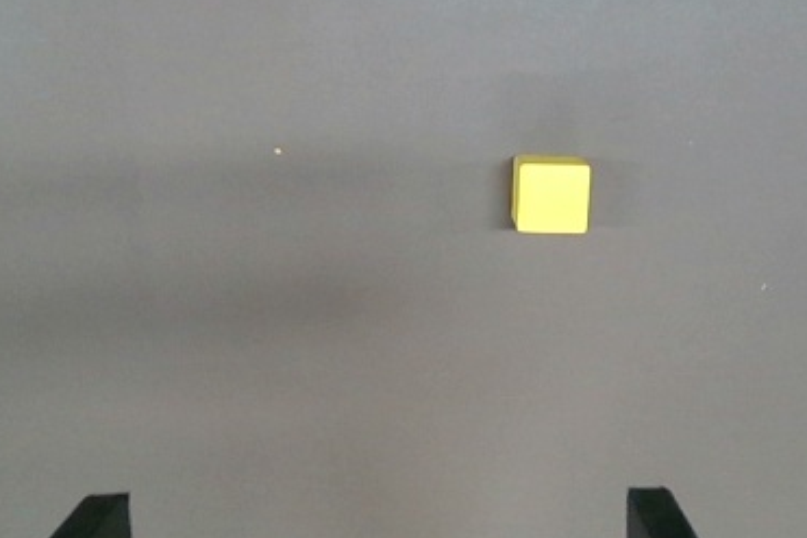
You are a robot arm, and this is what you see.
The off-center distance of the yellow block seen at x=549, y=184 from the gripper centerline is 0.095 metres to the right.
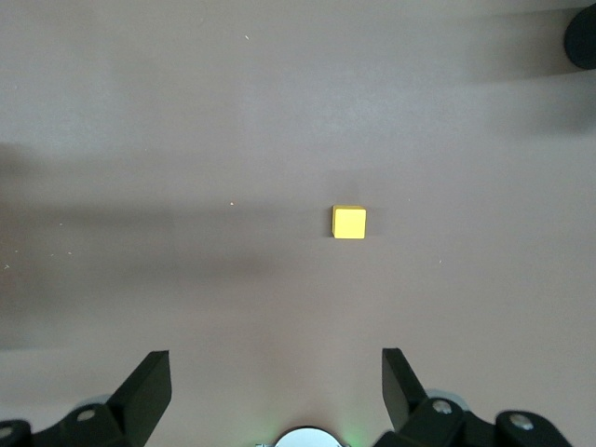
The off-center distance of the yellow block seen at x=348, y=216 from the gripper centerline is 0.094 metres to the right.
